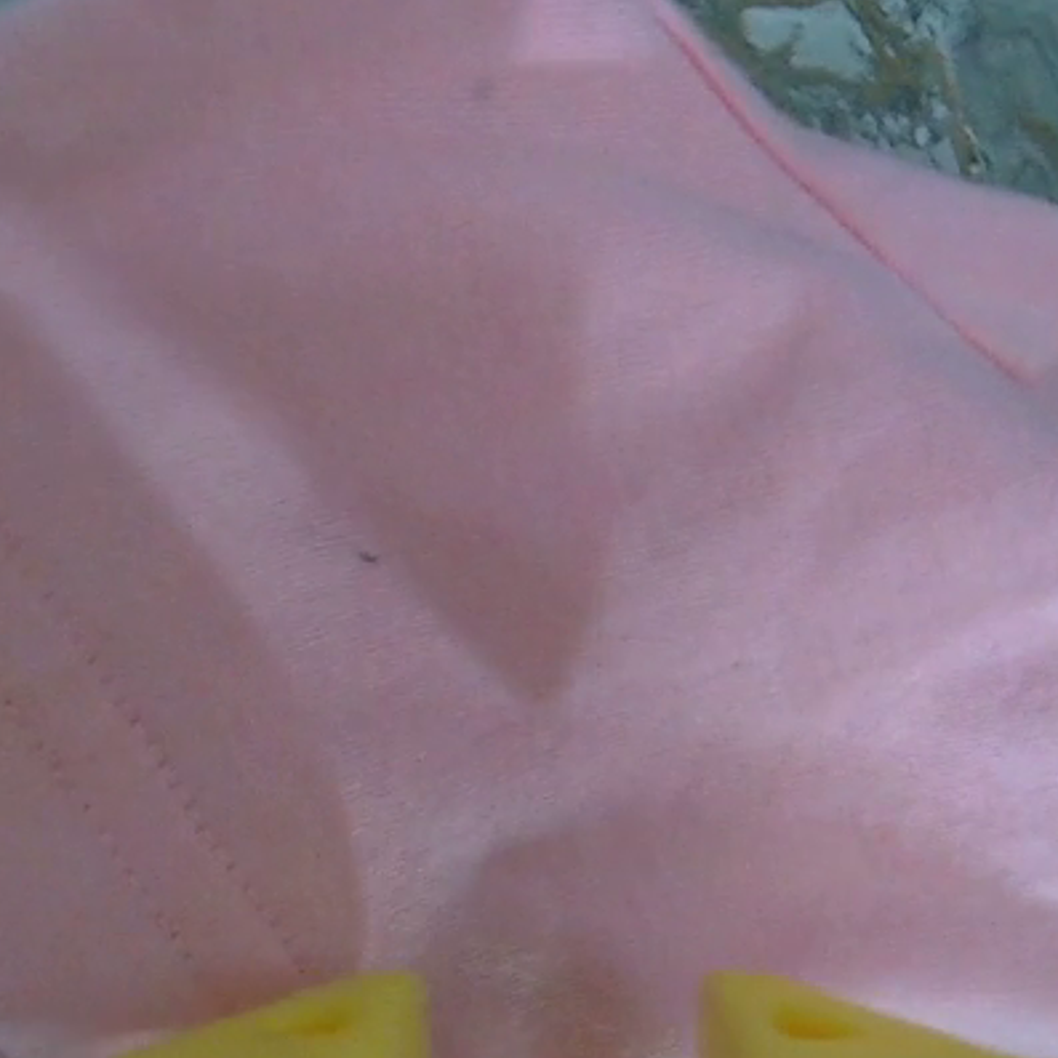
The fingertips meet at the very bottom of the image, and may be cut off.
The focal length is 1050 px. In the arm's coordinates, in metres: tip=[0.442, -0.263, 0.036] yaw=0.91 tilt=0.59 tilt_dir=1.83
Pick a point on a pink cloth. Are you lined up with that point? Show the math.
Pink cloth: pixel (334, 486)
Where the gripper would land: (545, 1015)
Error right in the picture: about -0.017 m
Error up in the picture: about 0.049 m
Picture right, in the arm's axes = (cos(yaw), sin(yaw)) = (cos(0.91), sin(0.91)) = (0.614, 0.790)
Picture up, in the arm's axes = (-sin(yaw), cos(yaw)) = (-0.790, 0.614)
Move = error right * picture right + error up * picture up = -0.017 * (0.614, 0.790) + 0.049 * (-0.790, 0.614) = (-0.049, 0.017) m
New position = tip + move = (0.442, -0.263) + (-0.049, 0.017) = (0.393, -0.246) m
Distance to move = sqrt((-0.049)^2 + 0.017^2) = 0.052 m
Lined up (within 0.02 m)? 0.052 >= 0.02, so no
